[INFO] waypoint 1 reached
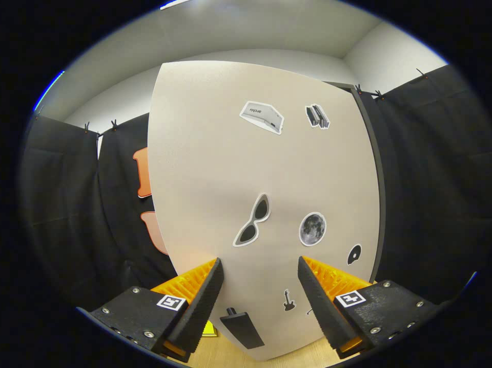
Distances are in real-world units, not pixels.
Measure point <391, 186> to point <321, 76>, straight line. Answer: 62.7in
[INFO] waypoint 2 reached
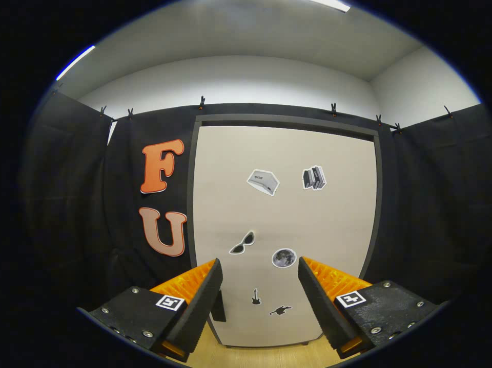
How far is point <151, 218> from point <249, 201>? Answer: 30.8in
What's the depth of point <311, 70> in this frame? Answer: 58.4in
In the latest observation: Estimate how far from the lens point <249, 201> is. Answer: 9.9in
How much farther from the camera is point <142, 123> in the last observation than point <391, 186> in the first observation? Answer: 6.6in
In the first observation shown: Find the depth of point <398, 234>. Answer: 27.4in
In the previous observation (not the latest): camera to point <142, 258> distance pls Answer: 30.7in
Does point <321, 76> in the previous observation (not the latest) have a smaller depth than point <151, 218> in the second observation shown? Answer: no
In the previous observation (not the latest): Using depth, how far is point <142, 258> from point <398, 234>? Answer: 63.8in
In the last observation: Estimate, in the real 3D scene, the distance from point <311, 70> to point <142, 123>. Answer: 76.6in
